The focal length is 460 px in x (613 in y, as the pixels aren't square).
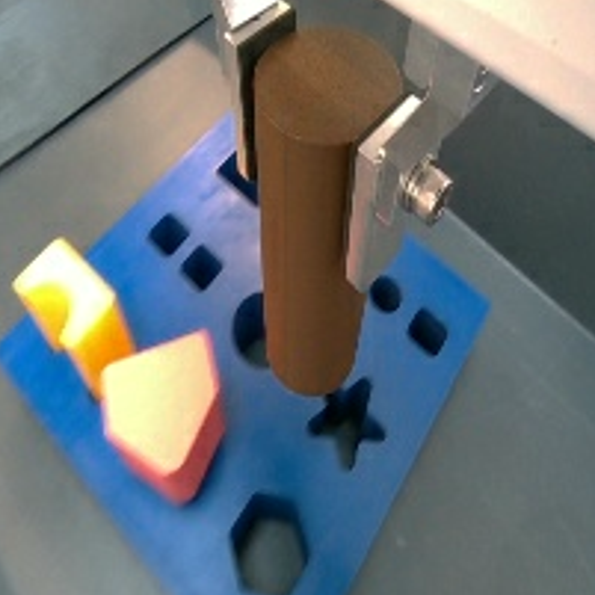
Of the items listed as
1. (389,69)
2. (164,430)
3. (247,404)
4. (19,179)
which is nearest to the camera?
(389,69)

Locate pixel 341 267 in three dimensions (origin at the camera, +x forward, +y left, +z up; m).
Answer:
(0.139, -0.013, 0.007)

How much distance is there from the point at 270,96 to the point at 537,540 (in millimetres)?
290

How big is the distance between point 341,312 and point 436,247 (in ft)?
0.846

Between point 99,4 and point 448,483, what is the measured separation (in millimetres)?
438

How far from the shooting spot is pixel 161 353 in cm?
22.8

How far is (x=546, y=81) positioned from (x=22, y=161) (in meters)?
0.448

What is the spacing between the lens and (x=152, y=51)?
0.465m

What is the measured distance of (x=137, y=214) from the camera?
1.068ft

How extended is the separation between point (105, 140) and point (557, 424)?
414mm

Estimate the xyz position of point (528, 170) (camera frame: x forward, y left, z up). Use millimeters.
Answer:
(348, -174, 72)

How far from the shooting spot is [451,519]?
30.2 cm

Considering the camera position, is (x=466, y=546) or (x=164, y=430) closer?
(x=164, y=430)

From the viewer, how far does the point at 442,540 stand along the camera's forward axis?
29.6 centimetres

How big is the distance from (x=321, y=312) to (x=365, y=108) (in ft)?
0.176

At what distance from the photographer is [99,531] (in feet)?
0.944

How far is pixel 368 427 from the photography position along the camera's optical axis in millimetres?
284

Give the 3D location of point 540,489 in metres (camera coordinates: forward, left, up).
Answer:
(0.312, -0.164, -0.098)

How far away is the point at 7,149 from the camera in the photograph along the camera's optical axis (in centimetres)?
39.9

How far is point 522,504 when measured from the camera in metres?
0.308

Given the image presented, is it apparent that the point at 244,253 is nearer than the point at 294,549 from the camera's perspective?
No

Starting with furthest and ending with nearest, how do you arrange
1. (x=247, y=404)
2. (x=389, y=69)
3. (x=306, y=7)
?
(x=306, y=7) > (x=247, y=404) > (x=389, y=69)

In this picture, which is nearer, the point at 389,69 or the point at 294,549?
the point at 389,69
